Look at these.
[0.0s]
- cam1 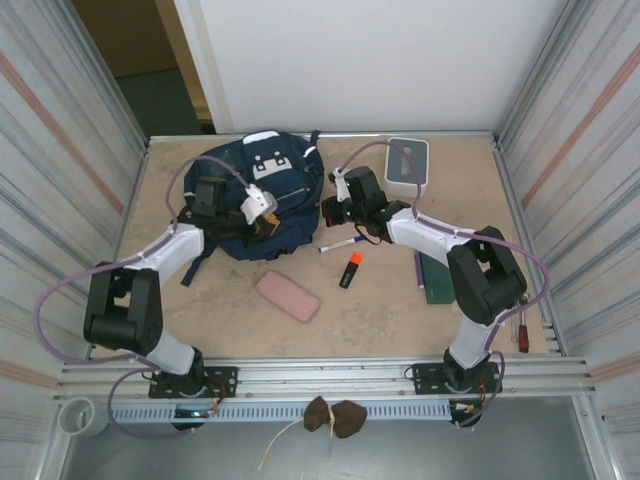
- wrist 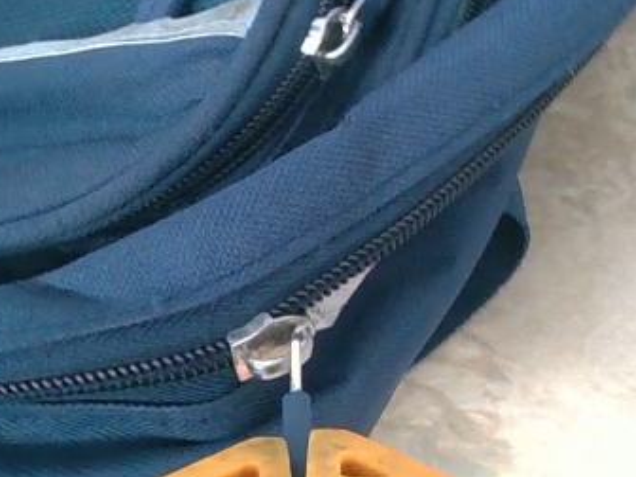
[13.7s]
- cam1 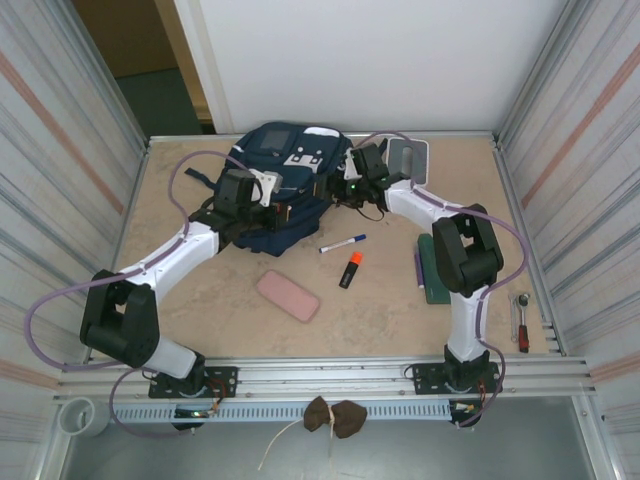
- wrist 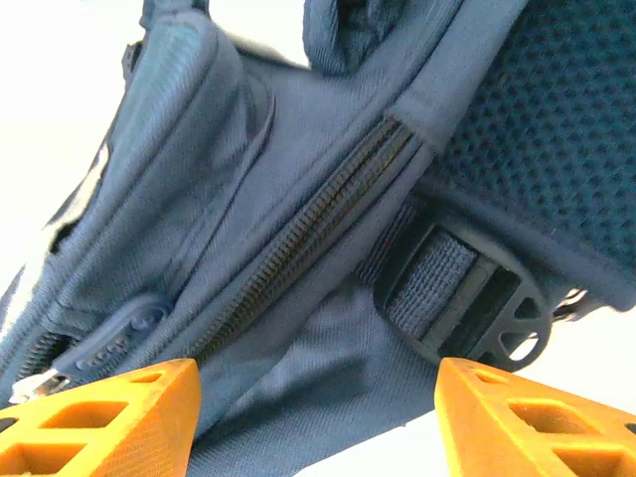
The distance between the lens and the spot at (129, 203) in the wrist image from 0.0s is 4.9 in.
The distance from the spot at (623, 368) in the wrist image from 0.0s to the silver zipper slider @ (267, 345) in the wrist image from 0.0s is 5.1 in.
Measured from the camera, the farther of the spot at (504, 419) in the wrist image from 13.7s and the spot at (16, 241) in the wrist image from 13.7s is the spot at (16, 241) in the wrist image from 13.7s.
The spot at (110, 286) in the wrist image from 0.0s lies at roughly 4.2 in from the camera.
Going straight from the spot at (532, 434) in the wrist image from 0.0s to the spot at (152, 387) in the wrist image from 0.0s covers 5.0 in.
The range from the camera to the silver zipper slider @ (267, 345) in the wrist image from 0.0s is 4.3 in.
